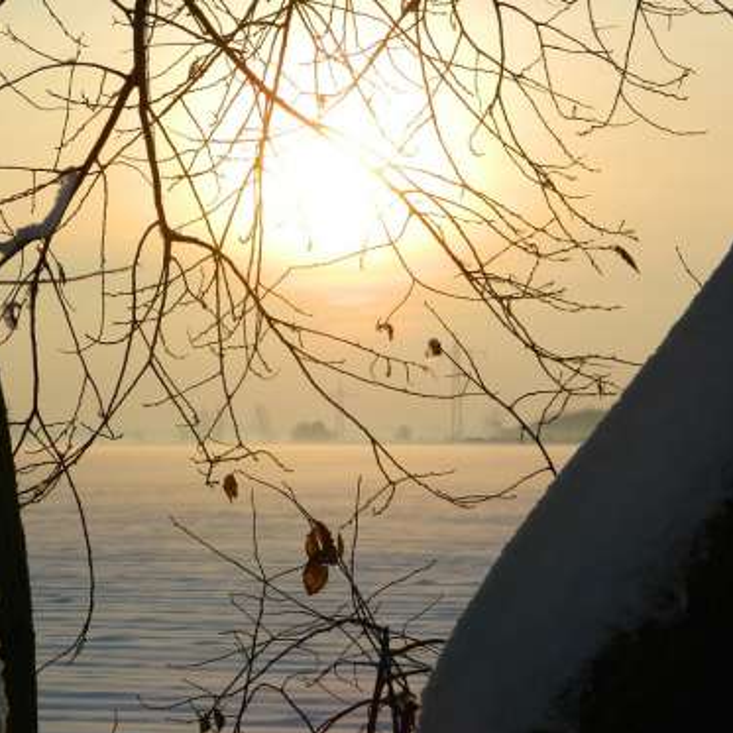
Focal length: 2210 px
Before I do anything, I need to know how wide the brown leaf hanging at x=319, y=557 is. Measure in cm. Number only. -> 4.5
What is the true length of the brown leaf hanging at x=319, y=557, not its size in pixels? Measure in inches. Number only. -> 3.5
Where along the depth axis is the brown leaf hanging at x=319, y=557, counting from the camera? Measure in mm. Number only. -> 2958
